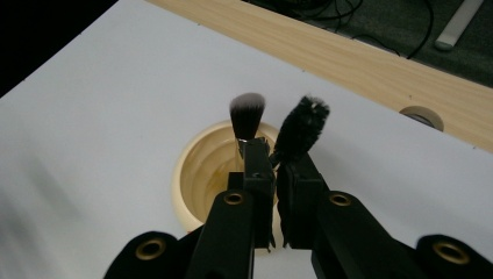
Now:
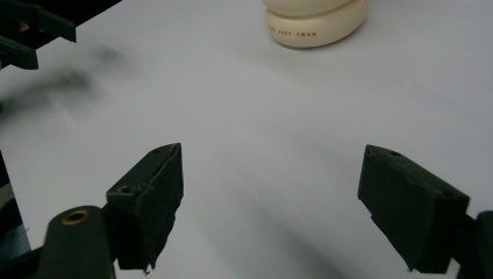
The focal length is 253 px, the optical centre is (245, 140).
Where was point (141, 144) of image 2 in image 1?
out of view
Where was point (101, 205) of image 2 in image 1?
out of view
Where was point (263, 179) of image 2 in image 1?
out of view
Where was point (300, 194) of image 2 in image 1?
out of view
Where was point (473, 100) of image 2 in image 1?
out of view
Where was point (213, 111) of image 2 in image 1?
out of view
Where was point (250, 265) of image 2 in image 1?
out of view
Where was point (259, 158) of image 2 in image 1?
out of view
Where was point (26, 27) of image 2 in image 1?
out of view
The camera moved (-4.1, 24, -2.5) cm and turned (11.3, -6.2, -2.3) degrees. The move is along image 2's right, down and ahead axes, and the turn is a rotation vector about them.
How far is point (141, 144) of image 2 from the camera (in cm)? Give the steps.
Same point in image 1: out of view, so can't triangulate
Estimated depth: about 22.4 cm
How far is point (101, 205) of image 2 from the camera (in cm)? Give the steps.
Same point in image 1: out of view, so can't triangulate
Estimated depth: about 19.5 cm
